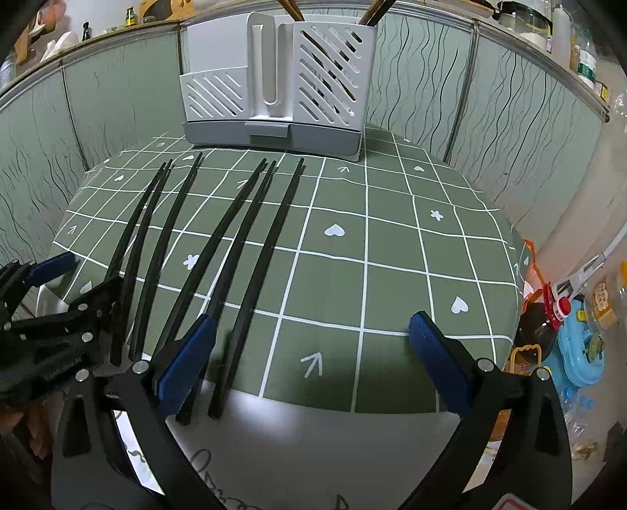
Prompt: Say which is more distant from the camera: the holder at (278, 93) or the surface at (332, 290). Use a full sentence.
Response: Of the holder at (278, 93) and the surface at (332, 290), the more remote from the camera is the holder at (278, 93).

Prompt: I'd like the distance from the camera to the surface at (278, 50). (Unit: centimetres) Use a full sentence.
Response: The surface at (278, 50) sits 18.9 centimetres from the camera.

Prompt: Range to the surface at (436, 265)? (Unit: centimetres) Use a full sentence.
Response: The surface at (436, 265) is at a depth of 16.9 centimetres.

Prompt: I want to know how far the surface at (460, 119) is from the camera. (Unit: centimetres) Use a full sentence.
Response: Measured from the camera, the surface at (460, 119) is 42.0 centimetres away.

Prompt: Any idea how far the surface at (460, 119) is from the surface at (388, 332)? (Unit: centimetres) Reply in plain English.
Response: Straight-line distance, the surface at (460, 119) to the surface at (388, 332): 54.6 centimetres.

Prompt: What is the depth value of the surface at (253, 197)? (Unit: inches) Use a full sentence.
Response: Measured from the camera, the surface at (253, 197) is 8.3 inches away.

